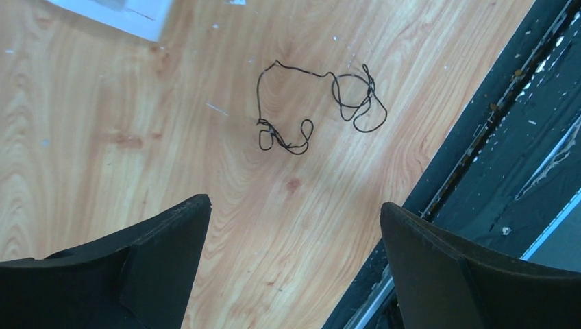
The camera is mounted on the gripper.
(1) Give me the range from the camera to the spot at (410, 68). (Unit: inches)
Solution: Estimated at 10.4 inches.
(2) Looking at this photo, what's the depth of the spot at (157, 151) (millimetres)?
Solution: Maybe 291 millimetres.
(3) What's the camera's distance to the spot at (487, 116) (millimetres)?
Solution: I'd say 287 millimetres.
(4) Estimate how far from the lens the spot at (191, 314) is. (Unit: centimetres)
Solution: It's about 36.8 centimetres away.
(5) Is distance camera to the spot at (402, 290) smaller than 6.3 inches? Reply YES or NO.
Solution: YES.
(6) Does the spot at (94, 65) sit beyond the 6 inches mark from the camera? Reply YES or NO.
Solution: YES.
